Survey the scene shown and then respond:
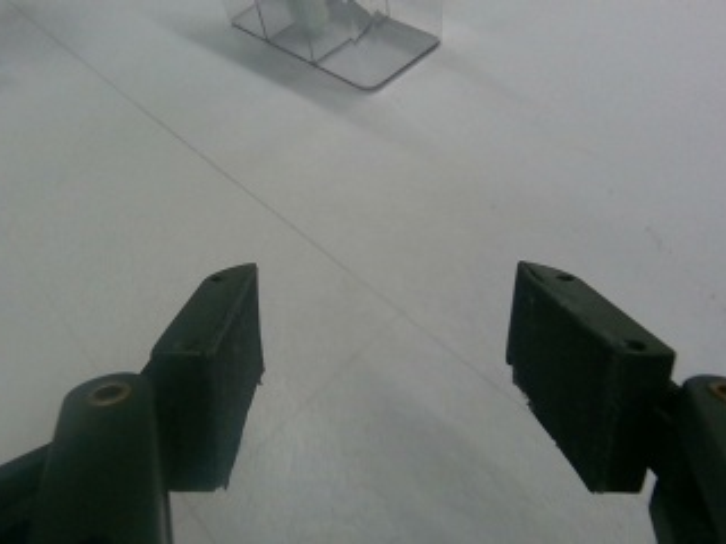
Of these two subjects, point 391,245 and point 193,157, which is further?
point 193,157

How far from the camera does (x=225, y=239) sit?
0.663 ft

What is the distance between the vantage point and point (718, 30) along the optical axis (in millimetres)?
250

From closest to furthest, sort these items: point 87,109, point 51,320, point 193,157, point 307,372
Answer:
point 307,372 < point 51,320 < point 193,157 < point 87,109

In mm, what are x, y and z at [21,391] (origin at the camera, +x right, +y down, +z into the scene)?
(-124, 43, 172)

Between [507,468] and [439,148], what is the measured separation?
13.6 cm

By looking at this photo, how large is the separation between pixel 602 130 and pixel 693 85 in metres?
0.053

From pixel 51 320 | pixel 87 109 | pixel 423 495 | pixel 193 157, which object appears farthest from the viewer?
pixel 87 109

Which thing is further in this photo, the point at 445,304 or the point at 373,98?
the point at 373,98

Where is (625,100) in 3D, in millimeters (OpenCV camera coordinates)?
(118, -78, 227)

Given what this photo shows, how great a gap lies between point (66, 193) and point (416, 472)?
20.2cm

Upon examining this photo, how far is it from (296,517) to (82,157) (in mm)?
205

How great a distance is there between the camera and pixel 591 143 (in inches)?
8.42

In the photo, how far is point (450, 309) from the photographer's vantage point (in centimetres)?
17.5

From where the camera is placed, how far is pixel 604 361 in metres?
0.073

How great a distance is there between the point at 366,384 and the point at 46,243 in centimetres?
15.7

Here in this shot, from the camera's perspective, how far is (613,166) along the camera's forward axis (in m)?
0.206

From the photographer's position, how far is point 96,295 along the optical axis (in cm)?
19.2

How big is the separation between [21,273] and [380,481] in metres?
0.172

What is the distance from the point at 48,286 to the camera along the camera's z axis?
0.648 feet

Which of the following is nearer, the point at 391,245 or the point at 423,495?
the point at 423,495

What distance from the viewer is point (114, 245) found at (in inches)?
8.11

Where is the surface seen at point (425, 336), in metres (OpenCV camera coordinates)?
(0.021, 0.022, 0.170)
